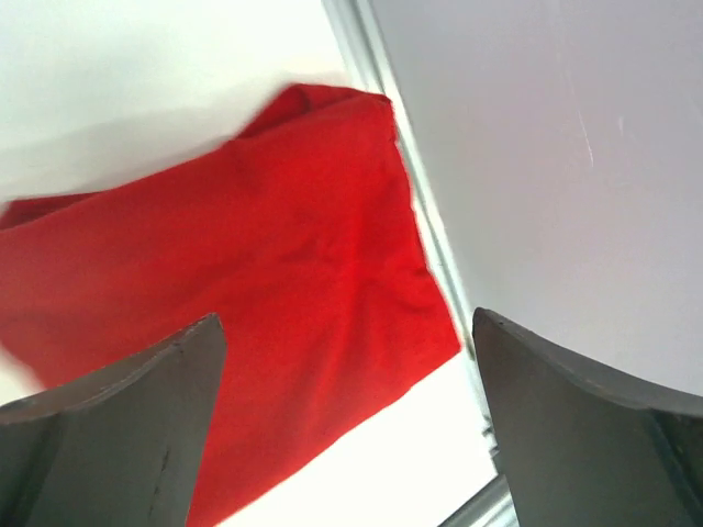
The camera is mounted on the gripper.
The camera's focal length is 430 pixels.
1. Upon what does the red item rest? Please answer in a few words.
On a white surface
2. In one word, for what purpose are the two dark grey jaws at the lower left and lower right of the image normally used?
Grasping
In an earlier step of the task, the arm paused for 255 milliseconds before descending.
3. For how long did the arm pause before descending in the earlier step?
The arm paused for 255 milliseconds.
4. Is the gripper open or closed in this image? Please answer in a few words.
It is open.
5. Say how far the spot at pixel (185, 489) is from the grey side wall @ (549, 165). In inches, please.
8.9
